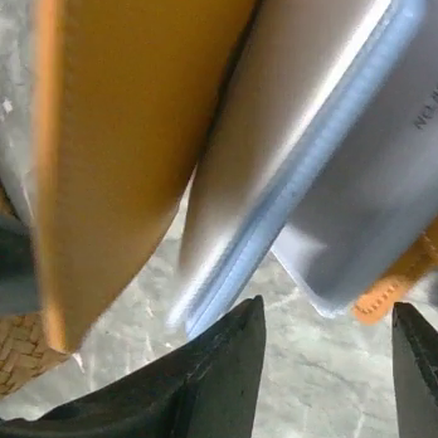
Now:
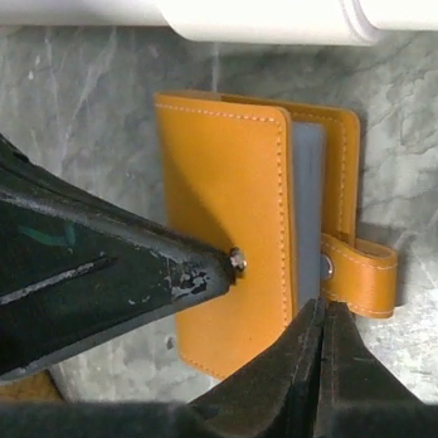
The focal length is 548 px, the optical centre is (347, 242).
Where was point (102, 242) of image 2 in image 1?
moved
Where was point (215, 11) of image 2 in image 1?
out of view
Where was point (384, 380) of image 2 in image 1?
on the gripper
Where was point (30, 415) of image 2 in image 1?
on the gripper
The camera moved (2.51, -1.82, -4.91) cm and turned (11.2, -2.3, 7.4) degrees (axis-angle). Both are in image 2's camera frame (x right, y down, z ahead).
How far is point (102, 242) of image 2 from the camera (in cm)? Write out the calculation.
Match in image 1: it moved, so can't triangulate
Estimated depth ≈ 17.1 cm
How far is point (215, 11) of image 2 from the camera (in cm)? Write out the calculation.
Match in image 1: out of view, so can't triangulate
Estimated depth ≈ 15.0 cm
